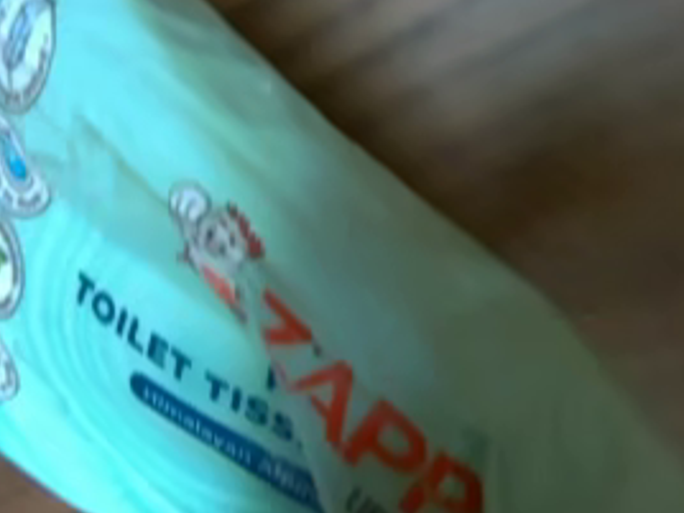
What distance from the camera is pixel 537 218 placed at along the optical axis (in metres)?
0.148

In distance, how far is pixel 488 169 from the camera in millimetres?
149

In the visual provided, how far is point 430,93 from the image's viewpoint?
14.9 cm

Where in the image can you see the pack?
(233,343)

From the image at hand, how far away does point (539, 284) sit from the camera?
150 millimetres

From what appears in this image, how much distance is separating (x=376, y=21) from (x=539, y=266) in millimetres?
53

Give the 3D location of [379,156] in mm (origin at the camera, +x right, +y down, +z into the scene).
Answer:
(7, -18, 154)

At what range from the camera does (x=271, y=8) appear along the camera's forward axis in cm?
15.4

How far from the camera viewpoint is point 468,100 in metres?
0.148

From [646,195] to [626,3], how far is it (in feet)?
0.108

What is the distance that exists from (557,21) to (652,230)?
0.132 feet

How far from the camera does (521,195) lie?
0.148 m

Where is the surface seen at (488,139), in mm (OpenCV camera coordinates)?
(27, -21, 148)

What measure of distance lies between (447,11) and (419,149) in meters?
0.025

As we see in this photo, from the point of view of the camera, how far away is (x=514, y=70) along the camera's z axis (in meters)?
0.145
